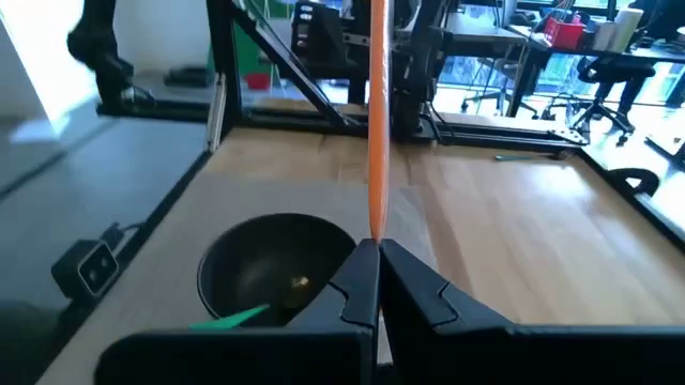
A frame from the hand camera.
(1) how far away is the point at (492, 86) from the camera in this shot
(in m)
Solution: Roughly 3.158 metres from the viewpoint.
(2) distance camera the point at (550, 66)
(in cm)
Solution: I'd say 324.8 centimetres.
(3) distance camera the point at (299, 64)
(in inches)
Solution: I'd say 30.4 inches.
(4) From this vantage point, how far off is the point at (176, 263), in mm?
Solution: The depth is 411 millimetres.
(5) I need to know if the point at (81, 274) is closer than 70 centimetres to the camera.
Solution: yes
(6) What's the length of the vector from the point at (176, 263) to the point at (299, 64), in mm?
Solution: About 528 millimetres.
